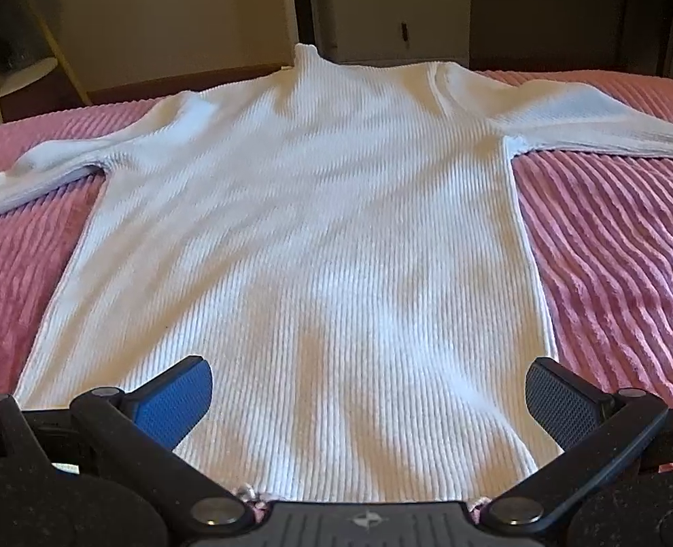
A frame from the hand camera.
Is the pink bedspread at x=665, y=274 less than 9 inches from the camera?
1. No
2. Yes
1. No
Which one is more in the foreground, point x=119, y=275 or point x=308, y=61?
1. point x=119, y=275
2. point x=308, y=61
1. point x=119, y=275
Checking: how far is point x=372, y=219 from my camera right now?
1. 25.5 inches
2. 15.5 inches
2. 15.5 inches
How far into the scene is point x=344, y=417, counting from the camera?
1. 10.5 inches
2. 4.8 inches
1. 10.5 inches
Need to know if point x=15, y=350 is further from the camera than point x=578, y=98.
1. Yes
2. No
2. No
